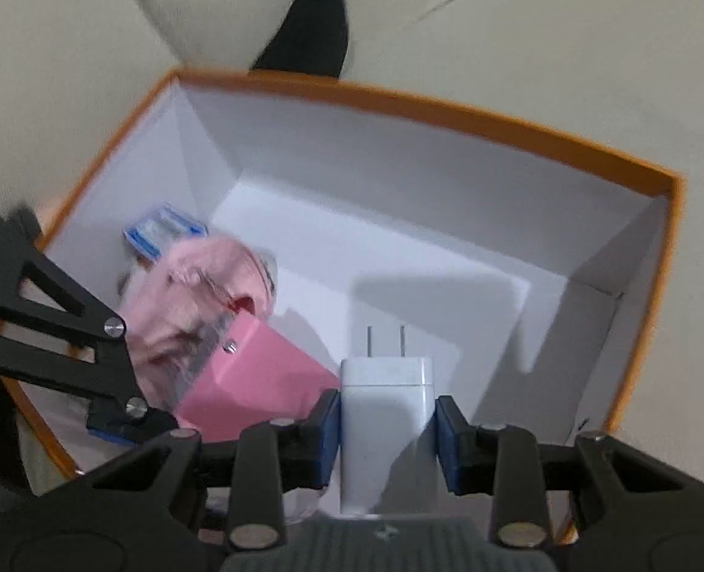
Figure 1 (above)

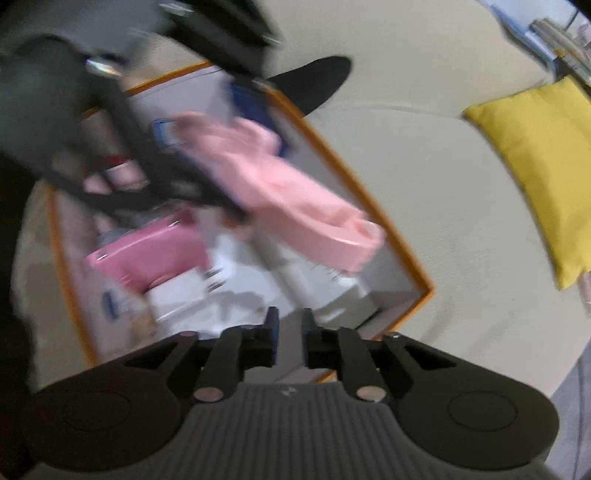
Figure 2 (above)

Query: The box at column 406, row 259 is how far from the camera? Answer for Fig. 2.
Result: 23.0 cm
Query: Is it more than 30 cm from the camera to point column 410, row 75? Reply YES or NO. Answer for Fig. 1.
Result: YES
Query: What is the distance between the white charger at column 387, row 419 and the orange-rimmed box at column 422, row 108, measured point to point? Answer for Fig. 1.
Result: 12.7 cm
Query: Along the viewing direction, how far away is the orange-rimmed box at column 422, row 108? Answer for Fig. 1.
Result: 18.1 cm
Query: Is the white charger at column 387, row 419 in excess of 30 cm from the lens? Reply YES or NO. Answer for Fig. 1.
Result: NO
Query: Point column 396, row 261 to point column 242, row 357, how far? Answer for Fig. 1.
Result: 11.9 cm
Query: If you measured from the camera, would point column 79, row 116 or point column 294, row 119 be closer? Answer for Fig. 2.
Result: Point column 79, row 116
